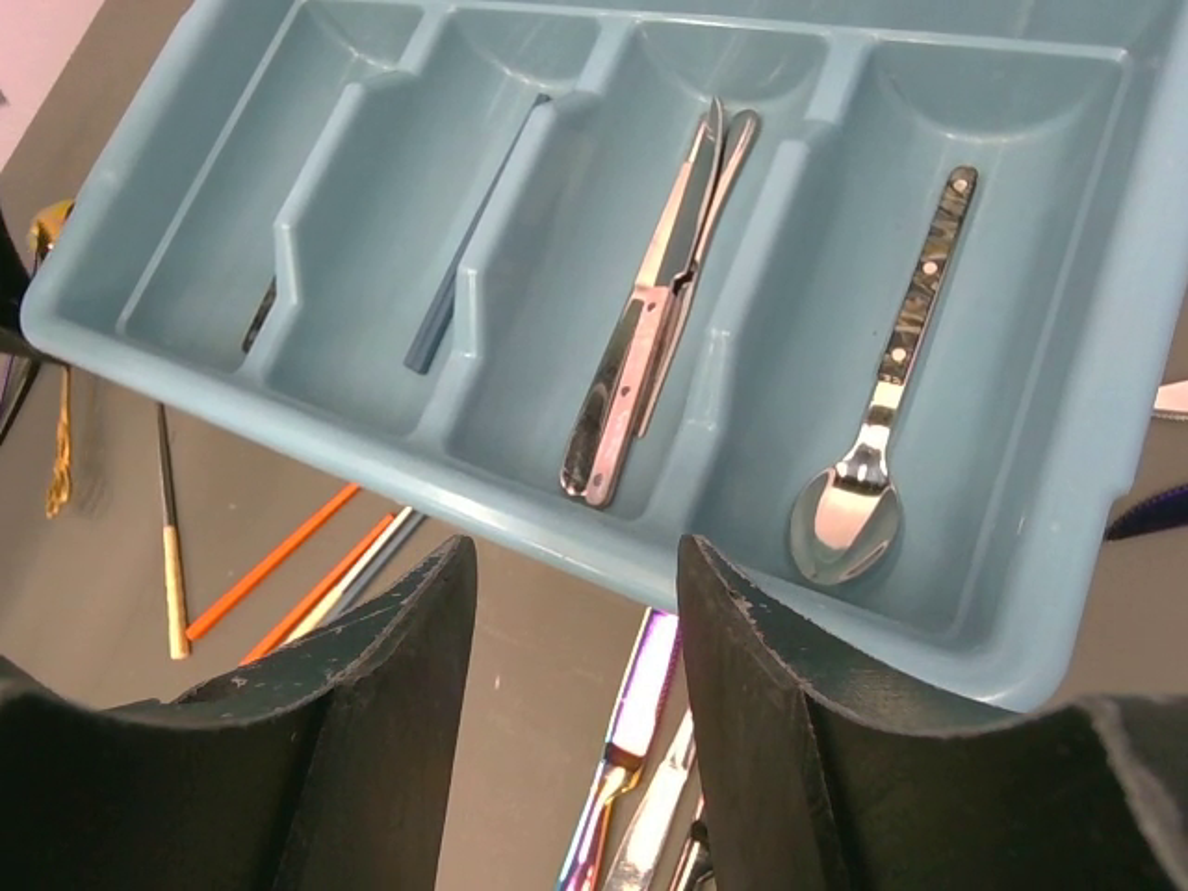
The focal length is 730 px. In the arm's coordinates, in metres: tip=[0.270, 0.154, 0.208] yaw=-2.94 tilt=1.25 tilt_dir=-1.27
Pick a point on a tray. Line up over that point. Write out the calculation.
Tray: at (1053, 103)
Spot straight below the gripper: (712, 644)
Gap right in the picture ≈ 0.172 m
Gap up in the picture ≈ 0.225 m
Picture right, in the arm's axes = (cos(yaw), sin(yaw)) = (cos(-2.94), sin(-2.94)) = (-0.980, -0.200)
Picture up, in the arm's axes = (-sin(yaw), cos(yaw)) = (0.200, -0.980)
Move = gap right × picture right + gap up × picture up = 0.172 × (-0.980, -0.200) + 0.225 × (0.200, -0.980) = (-0.124, -0.255) m
Target = tip + move = (0.270, 0.154) + (-0.124, -0.255) = (0.146, -0.101) m
Distance to move = √((-0.124)² + (-0.255)²) = 0.284 m
Lined up before the move (within 0.02 m)? 0.284 ≥ 0.02, so no
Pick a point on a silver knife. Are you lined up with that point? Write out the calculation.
Silver knife: at (641, 845)
Spot straight below the gripper: (712, 644)
Gap right in the picture ≈ -0.036 m
Gap up in the picture ≈ -0.081 m
Picture right, in the arm's axes = (cos(yaw), sin(yaw)) = (cos(-2.94), sin(-2.94)) = (-0.980, -0.200)
Picture up, in the arm's axes = (-sin(yaw), cos(yaw)) = (0.200, -0.980)
Move = gap right × picture right + gap up × picture up = -0.036 × (-0.980, -0.200) + (-0.081) × (0.200, -0.980) = (0.019, 0.087) m
Target = tip + move = (0.270, 0.154) + (0.019, 0.087) = (0.289, 0.241) m
Distance to move = √(0.019² + 0.087²) = 0.089 m
Lined up (within 0.02 m)? 0.089 ≥ 0.02, so no
